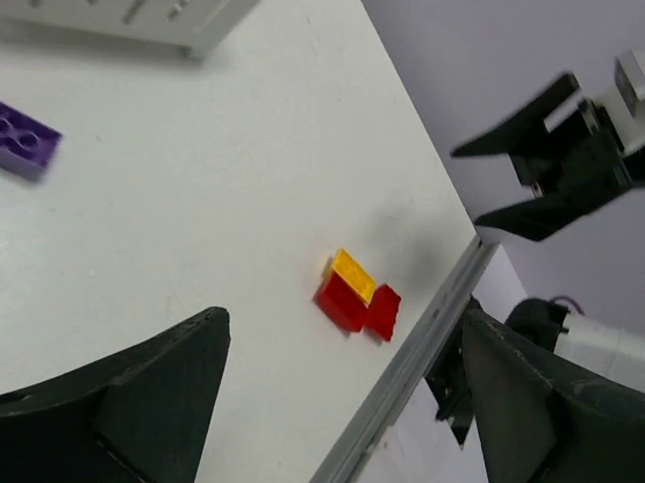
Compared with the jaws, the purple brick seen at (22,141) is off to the left.
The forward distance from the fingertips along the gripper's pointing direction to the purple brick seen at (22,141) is 0.169 meters.
